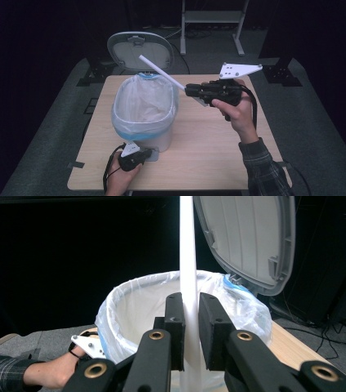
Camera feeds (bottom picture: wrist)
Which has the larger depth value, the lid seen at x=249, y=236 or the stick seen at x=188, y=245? The more distant is the lid.
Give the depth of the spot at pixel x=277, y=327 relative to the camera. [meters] I'd say 0.55 m.
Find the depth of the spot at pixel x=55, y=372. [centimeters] The depth is 33 cm.
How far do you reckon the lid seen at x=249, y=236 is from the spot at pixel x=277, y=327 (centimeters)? I get 43 cm.
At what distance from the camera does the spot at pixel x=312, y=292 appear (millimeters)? The spot at pixel x=312, y=292 sits about 1329 mm away.
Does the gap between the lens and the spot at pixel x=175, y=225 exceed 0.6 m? yes
